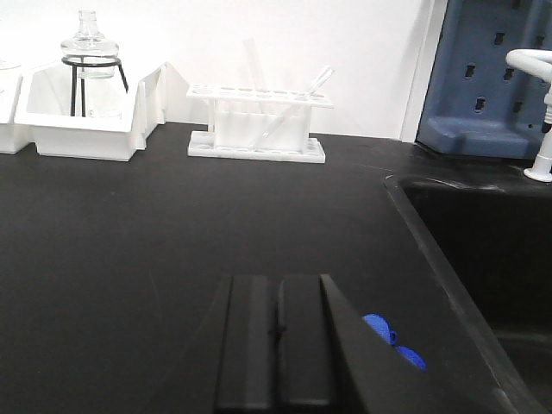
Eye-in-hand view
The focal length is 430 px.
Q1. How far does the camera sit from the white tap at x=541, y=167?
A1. 70.4 cm.

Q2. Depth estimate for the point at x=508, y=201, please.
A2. 65.8 cm.

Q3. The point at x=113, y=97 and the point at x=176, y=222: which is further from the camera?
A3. The point at x=113, y=97.

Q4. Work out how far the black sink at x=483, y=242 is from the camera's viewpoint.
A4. 68.4 cm.

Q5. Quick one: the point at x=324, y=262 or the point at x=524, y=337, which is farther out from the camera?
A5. The point at x=524, y=337.

